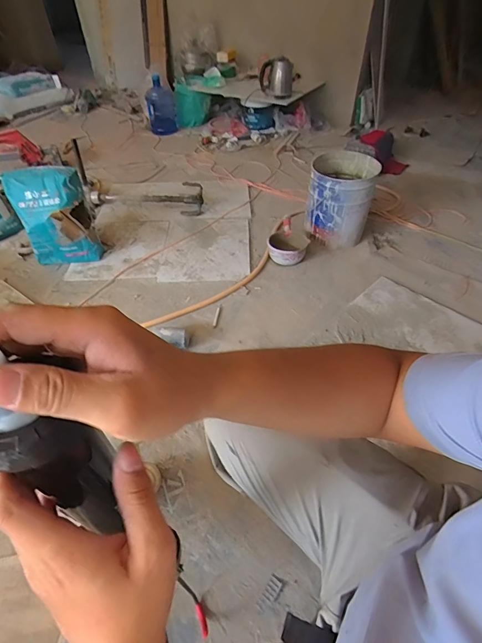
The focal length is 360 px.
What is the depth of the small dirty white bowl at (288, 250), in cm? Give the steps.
Endpoints: (267, 243), (309, 243)
Actual size ≈ 18.7 cm
Size in the image = 309 - 267 = 42 px
Distance = focal length · actual size / size in the image = 360 · 18.7 / 42 = 160.3 cm
